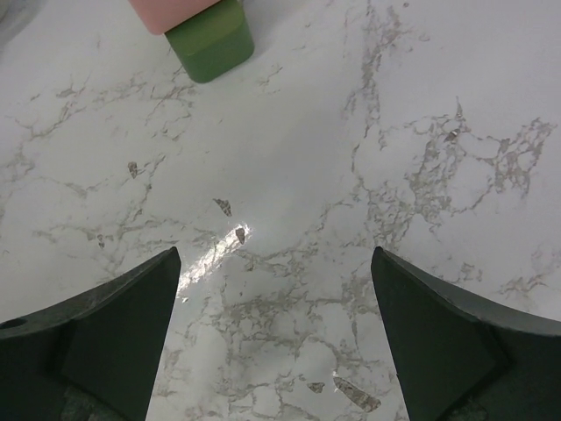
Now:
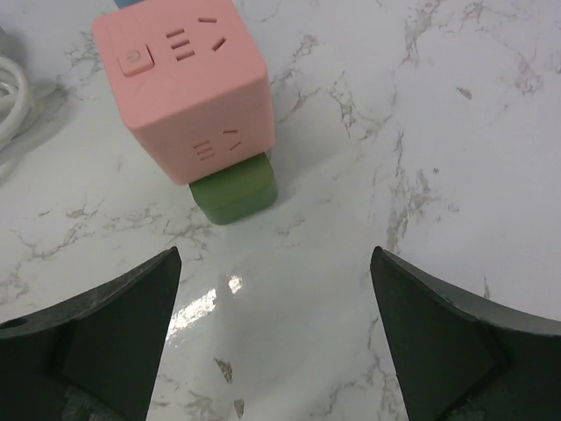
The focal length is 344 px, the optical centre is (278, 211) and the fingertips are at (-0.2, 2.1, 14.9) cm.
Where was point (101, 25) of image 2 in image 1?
out of view
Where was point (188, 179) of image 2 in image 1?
[163, 28]
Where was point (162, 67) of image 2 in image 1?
out of view
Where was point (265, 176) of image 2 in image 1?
[238, 17]
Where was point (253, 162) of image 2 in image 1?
[225, 7]
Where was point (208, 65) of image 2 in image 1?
out of view
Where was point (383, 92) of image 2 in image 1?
out of view
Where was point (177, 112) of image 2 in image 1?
out of view
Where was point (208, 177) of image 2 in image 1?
[184, 24]
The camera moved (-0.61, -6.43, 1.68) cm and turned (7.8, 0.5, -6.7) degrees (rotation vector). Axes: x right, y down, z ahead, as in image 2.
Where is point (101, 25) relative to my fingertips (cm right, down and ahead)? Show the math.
Match in image 1: out of view, so can't triangulate
Estimated depth: about 14.2 cm
Right of the camera: about -7.4 cm
Down from the camera: about -7.8 cm
Offset = (right, down, depth) - fingertips = (-7.4, -7.8, 14.2) - (-0.2, 2.1, 14.9) = (-7.2, -9.9, -0.7) cm
Would closing now pinch that exact spot? no
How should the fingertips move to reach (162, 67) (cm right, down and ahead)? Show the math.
Match in image 1: out of view, so can't triangulate
Estimated depth: about 13.4 cm
Right of the camera = (x - centre x) * depth / focal length = (162 - 278) * 13.4 / 344 = -4.5 cm
Down from the camera = (y - centre y) * depth / focal length = (67 - 211) * 13.4 / 344 = -5.6 cm
Offset = (right, down, depth) - fingertips = (-4.5, -5.6, 13.4) - (-0.2, 2.1, 14.9) = (-4.3, -7.7, -1.5) cm
Would closing now pinch that exact spot? no
